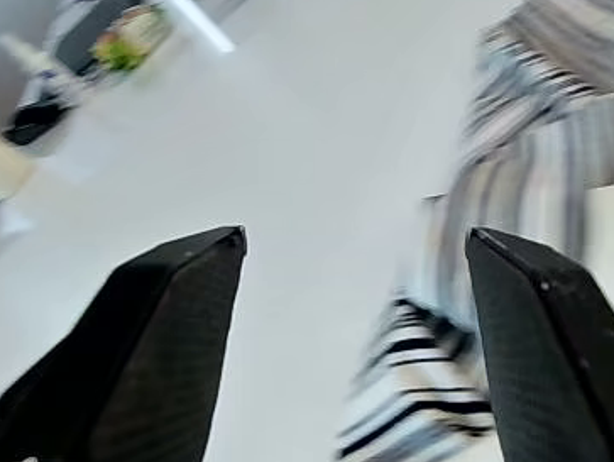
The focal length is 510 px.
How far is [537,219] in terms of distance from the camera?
19.3 centimetres

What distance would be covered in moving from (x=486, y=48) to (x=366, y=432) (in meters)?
0.213

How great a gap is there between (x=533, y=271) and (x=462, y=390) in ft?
0.410

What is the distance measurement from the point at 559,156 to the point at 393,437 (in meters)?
0.130

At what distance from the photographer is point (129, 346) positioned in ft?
0.212

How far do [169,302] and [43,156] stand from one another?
0.830 metres

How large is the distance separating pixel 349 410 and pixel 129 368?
0.162 metres

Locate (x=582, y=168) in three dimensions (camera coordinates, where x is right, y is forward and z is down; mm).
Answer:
(109, 191, -25)

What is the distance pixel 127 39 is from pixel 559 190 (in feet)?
2.139

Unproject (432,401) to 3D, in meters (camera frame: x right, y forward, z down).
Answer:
(0.047, 0.187, 0.063)

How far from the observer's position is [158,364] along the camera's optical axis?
69 millimetres

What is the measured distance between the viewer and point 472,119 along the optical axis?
10.01 inches

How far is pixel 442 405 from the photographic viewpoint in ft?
0.603

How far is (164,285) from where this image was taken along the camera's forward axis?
73 mm

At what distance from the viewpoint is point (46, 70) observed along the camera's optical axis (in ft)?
2.399

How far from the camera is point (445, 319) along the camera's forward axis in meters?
0.201

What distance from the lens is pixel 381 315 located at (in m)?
0.225

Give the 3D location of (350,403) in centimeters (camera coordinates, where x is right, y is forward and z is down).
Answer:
(1.8, 21.1, 7.1)
